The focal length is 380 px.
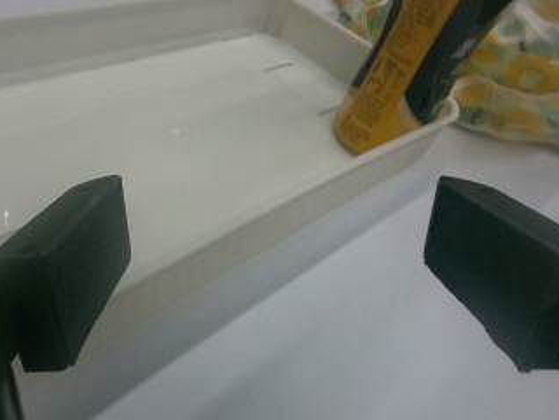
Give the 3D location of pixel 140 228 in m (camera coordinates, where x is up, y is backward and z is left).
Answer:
(-0.009, -0.181, 0.068)

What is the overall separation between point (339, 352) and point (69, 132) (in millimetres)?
190

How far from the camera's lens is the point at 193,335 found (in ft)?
0.503

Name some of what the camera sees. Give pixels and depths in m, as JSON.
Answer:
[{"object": "bottle", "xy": [393, 83], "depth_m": 0.217}]

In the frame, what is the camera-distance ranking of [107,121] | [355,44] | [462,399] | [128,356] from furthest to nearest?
1. [355,44]
2. [107,121]
3. [462,399]
4. [128,356]

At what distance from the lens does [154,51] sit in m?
0.284

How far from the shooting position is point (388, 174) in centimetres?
24.1

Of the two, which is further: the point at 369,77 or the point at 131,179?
the point at 369,77

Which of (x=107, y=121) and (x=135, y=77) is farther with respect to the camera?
(x=135, y=77)

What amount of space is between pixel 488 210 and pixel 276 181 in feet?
0.485

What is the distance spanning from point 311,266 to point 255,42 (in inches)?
9.02

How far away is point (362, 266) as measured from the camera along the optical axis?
0.197m

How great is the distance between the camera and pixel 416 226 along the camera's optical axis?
0.226 metres

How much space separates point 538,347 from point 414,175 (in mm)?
192

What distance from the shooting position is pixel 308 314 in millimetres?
172

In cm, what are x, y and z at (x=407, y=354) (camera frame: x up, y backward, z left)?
(-6.4, -17.1, -5.6)

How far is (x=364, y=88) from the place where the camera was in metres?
0.233

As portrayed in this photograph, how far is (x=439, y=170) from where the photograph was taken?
0.267 m
